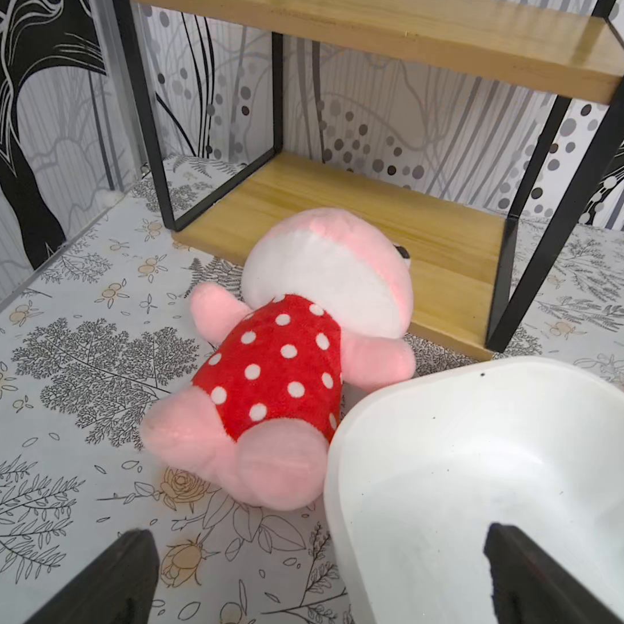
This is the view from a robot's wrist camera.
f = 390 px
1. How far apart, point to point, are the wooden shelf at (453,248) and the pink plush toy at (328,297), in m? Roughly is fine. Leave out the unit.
0.20
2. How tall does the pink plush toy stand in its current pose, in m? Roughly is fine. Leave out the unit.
0.09
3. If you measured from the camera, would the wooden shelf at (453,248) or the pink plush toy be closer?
pink plush toy
